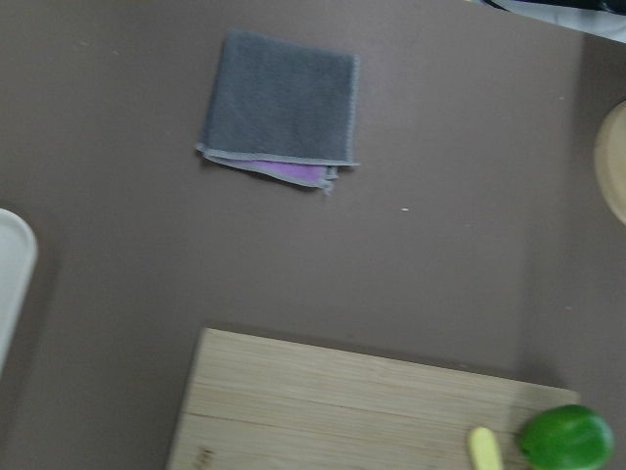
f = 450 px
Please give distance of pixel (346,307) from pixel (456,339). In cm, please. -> 10.3 cm
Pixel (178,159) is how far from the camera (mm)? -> 389 mm
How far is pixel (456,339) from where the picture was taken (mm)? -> 402 mm
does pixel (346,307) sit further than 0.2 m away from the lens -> yes
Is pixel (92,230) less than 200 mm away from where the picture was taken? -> no
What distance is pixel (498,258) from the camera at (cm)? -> 42.0 cm
